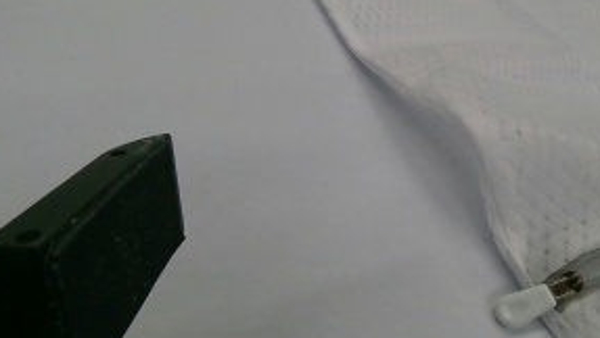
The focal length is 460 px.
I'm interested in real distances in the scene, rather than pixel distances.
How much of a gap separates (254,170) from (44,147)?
3.10 inches

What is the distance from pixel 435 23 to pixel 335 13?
66 millimetres

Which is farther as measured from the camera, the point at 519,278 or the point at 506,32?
the point at 506,32

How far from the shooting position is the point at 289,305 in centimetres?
15.6

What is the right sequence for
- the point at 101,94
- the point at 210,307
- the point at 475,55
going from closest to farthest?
the point at 210,307
the point at 101,94
the point at 475,55

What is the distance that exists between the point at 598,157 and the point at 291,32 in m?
0.17

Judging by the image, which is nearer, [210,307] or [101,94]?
[210,307]

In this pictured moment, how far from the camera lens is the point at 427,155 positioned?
0.21 meters

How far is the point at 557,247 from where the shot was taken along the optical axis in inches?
6.83

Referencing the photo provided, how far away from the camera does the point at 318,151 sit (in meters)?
0.20

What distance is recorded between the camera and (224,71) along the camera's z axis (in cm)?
22.2

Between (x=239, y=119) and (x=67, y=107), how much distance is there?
0.07m

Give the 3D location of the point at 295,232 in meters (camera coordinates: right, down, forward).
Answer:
(-0.001, 0.024, 0.174)

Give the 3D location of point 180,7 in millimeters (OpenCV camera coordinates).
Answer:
(-64, -88, 249)

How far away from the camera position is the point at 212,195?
0.592 feet

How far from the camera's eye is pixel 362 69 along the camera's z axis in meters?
0.24

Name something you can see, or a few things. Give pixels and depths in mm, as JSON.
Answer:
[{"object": "bag", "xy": [538, 71], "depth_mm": 258}]

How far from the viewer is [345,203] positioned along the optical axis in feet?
0.61
